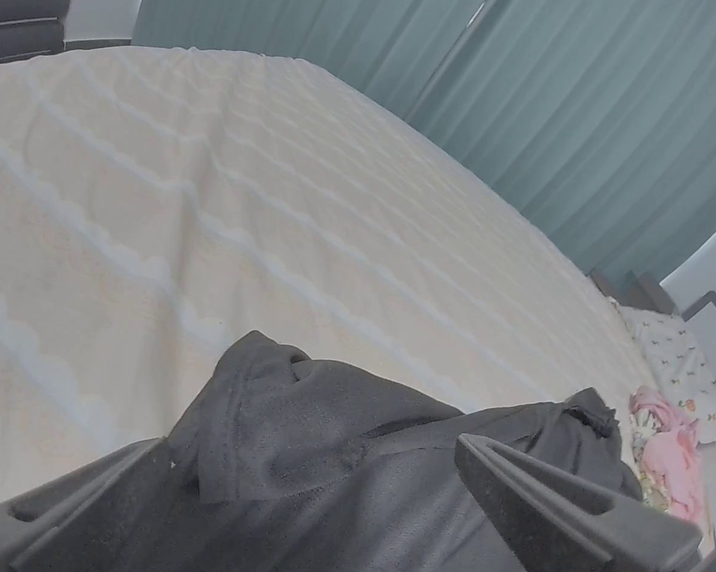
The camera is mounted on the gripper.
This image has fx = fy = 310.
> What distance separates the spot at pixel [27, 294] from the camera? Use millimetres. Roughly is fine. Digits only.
103
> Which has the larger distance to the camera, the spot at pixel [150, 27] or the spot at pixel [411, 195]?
spot at pixel [150, 27]
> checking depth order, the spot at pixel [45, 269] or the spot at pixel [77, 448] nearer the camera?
spot at pixel [77, 448]
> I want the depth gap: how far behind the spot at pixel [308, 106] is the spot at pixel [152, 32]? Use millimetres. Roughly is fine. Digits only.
742
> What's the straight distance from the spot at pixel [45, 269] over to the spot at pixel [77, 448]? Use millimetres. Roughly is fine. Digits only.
100
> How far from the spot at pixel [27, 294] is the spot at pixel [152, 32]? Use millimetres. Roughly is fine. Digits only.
2204
